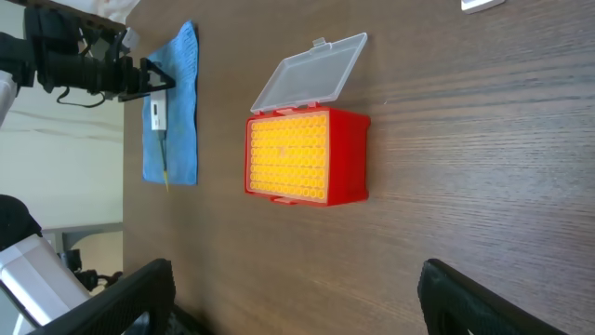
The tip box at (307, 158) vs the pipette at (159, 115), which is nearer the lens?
The tip box is nearer the lens.
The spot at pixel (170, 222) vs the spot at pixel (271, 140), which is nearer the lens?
The spot at pixel (271, 140) is nearer the lens.
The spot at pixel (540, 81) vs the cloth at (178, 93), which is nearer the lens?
The spot at pixel (540, 81) is nearer the lens.
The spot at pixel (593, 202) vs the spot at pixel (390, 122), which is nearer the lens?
The spot at pixel (593, 202) is nearer the lens.
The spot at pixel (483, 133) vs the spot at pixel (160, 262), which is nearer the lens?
The spot at pixel (160, 262) is nearer the lens.
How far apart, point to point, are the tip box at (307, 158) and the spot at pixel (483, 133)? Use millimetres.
Looks like 139 mm.
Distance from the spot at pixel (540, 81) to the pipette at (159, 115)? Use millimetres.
That's roughly 643 mm.
